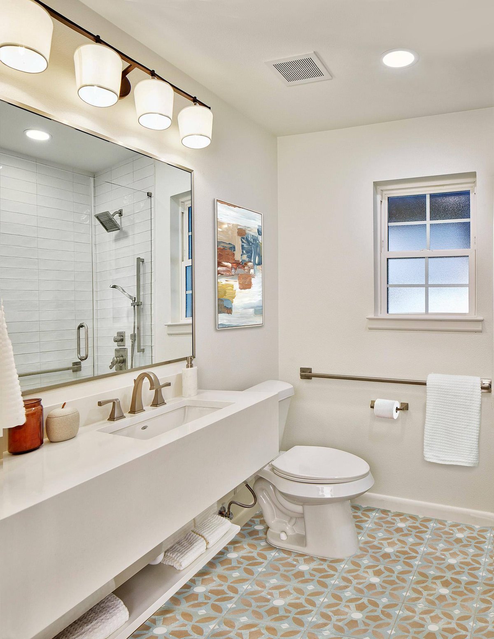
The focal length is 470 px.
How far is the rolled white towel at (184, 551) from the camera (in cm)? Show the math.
Edge pixels: (165, 565), (200, 536)
True span ≈ 17.8 cm
Span in pixels = sqrt((200 - 165)^2 + (565 - 536)^2) = 45 px
Depth = focal length * true span / span in pixels = 470 * 17.8 / 45 = 185.9 cm
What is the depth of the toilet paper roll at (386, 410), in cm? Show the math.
Edge pixels: (373, 409), (399, 409)
True span ≈ 14.6 cm
Span in pixels = 399 - 373 = 26 px
Depth = focal length * true span / span in pixels = 470 * 14.6 / 26 = 263.9 cm
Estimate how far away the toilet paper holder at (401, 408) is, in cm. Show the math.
Edge pixels: (369, 404), (408, 407)
True span ≈ 22.5 cm
Span in pixels = sqrt((408 - 369)^2 + (407 - 404)^2) = 39 px
Depth = focal length * true span / span in pixels = 470 * 22.5 / 39 = 271.2 cm
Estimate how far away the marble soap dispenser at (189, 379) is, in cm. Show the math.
Edge pixels: (189, 356), (189, 397)
True span ≈ 18.4 cm
Span in pixels = 397 - 356 = 41 px
Depth = focal length * true span / span in pixels = 470 * 18.4 / 41 = 210.9 cm
